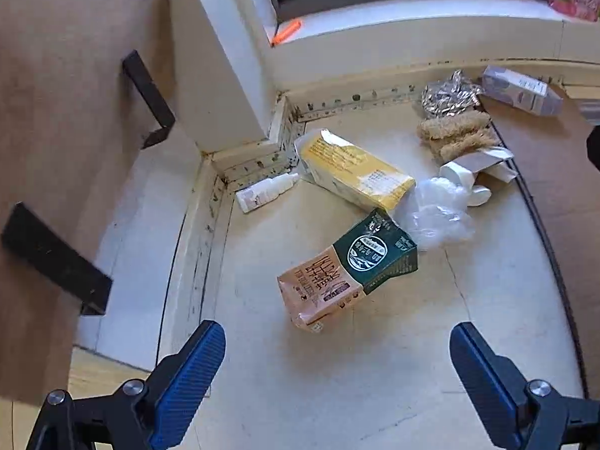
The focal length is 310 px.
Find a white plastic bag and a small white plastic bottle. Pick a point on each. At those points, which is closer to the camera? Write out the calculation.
White plastic bag: at (431, 216), depth: about 30.2 cm
Small white plastic bottle: at (264, 191), depth: about 39.4 cm
Comparison: 30.2 < 39.4
Closer to the camera: white plastic bag
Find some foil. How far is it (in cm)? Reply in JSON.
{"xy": [451, 95], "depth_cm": 39.5}
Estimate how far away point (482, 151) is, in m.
0.336
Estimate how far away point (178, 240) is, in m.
0.347
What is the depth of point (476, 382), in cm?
9.4
